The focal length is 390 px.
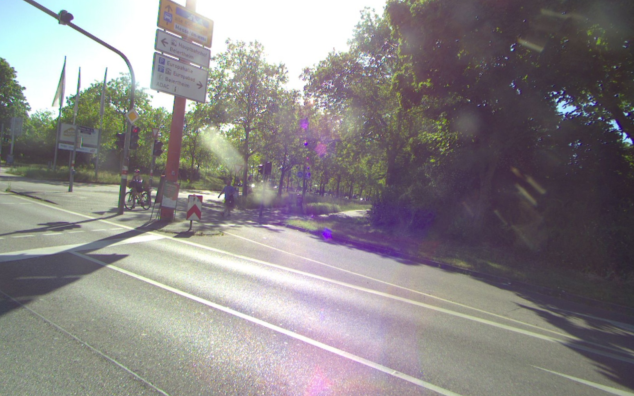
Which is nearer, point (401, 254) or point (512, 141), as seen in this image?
point (512, 141)

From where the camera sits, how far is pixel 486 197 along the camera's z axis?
44.2 feet

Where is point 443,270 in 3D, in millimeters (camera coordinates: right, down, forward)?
(3542, 1968, 10931)

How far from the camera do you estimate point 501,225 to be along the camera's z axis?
13349mm

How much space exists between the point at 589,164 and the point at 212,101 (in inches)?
1173

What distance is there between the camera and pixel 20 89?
56.1 meters

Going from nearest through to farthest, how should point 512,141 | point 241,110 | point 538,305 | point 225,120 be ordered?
point 538,305 → point 512,141 → point 225,120 → point 241,110

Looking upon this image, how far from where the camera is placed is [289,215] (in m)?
23.9

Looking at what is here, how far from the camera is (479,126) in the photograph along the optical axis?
38.5 feet

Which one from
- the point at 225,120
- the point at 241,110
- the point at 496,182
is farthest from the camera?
the point at 241,110

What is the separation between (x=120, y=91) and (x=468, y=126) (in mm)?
36986

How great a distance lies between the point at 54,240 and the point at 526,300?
984cm

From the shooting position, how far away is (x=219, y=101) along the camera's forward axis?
34273 mm

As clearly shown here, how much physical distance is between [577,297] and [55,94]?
38286 mm

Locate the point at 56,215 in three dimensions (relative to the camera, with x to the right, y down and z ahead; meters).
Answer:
(-7.96, 0.50, 11.64)

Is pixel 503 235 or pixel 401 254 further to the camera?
pixel 503 235

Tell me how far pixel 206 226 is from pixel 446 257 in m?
8.29

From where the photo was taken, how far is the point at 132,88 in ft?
130

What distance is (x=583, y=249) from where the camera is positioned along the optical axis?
11305 millimetres

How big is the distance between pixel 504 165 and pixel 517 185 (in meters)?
1.87

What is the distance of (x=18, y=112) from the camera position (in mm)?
52475

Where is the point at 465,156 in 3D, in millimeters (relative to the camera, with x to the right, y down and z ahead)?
(4801, -1289, 12624)

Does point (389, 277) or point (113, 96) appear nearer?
point (389, 277)
